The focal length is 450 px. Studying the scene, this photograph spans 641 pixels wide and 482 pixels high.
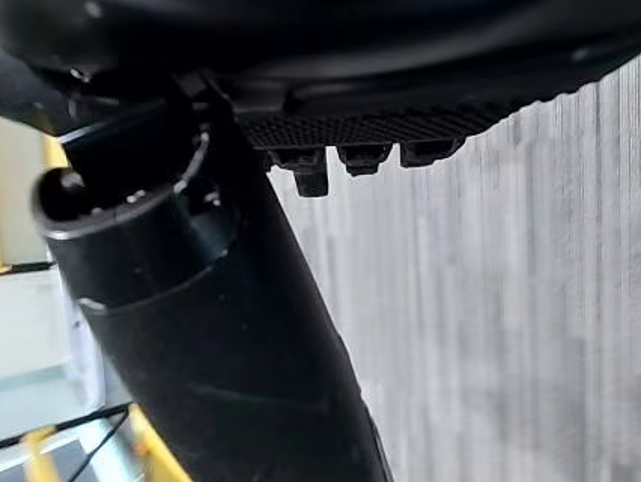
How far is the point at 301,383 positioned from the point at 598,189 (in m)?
0.66

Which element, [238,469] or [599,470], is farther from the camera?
[599,470]

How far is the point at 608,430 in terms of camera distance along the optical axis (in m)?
0.61

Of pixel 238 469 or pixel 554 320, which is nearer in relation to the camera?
pixel 238 469

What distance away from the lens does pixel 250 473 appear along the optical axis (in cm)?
7.6

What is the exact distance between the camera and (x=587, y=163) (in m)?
0.62

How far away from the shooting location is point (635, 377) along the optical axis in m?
0.58

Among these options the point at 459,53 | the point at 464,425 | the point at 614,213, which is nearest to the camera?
the point at 459,53

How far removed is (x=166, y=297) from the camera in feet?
0.20

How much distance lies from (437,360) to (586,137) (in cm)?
45.4

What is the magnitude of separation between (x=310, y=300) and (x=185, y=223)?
2.5cm

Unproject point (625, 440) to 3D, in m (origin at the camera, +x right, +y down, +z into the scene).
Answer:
(0.405, 0.265, 0.597)

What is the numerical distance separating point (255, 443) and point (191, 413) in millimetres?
12

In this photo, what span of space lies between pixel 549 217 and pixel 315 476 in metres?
0.68

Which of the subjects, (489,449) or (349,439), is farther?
(489,449)

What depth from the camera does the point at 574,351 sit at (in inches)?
25.40

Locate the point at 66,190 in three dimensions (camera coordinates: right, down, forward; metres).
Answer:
(-0.036, -0.007, 0.065)

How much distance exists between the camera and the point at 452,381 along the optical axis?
2.718 feet

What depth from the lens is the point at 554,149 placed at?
651 mm

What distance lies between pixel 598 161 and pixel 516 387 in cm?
36.1

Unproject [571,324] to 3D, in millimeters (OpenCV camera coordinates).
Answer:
(356, 119, 647)

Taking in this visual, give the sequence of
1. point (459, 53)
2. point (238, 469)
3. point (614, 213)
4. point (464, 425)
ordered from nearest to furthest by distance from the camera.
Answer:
point (459, 53)
point (238, 469)
point (614, 213)
point (464, 425)

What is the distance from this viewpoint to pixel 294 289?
0.07m
